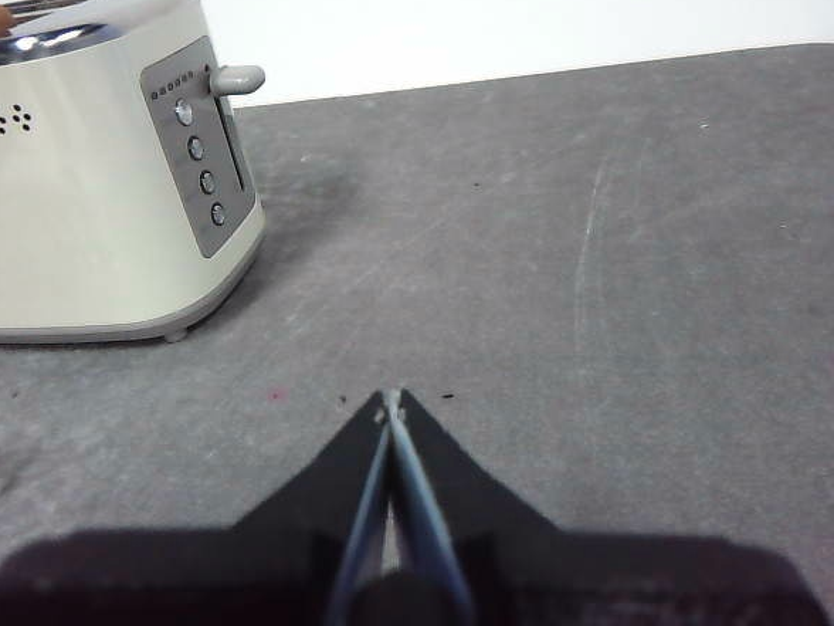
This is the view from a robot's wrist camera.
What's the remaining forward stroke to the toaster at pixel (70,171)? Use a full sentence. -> In the pointing direction, the distance still to close between the jaws and the toaster at pixel (70,171) is 21.1 cm.
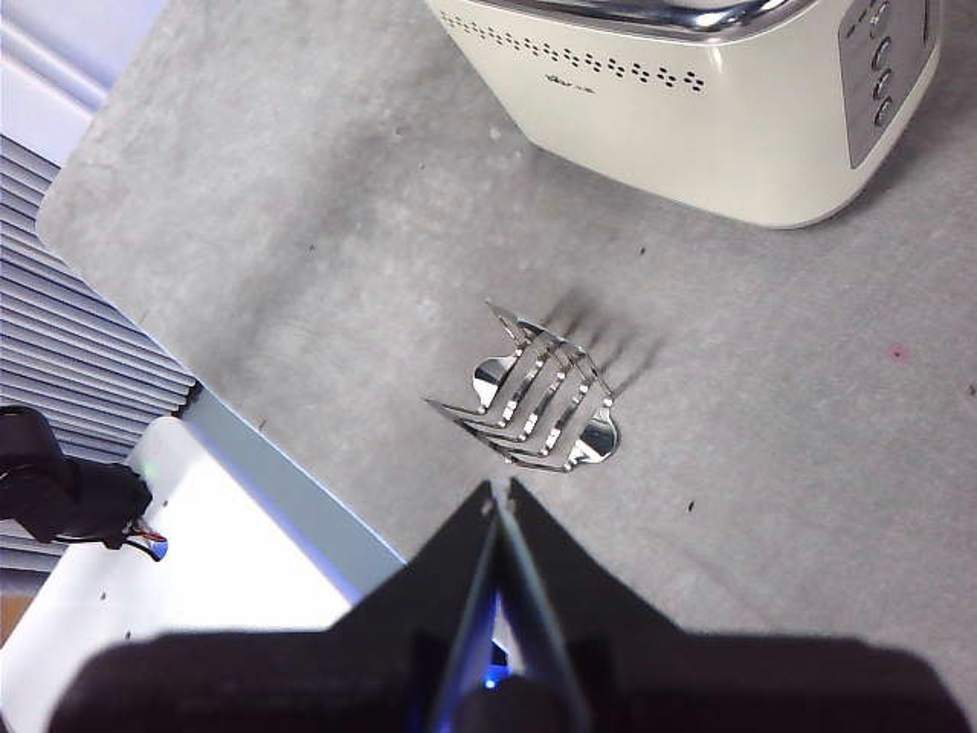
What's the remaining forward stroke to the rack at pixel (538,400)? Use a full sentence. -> In the pointing direction, the distance still to close between the jaws and the rack at pixel (538,400) is 30.5 cm.
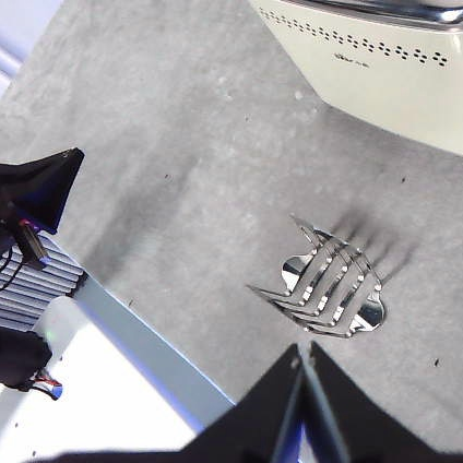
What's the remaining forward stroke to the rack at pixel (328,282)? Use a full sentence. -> In the pointing direction, the distance still to close between the jaws and the rack at pixel (328,282) is 30.8 cm.
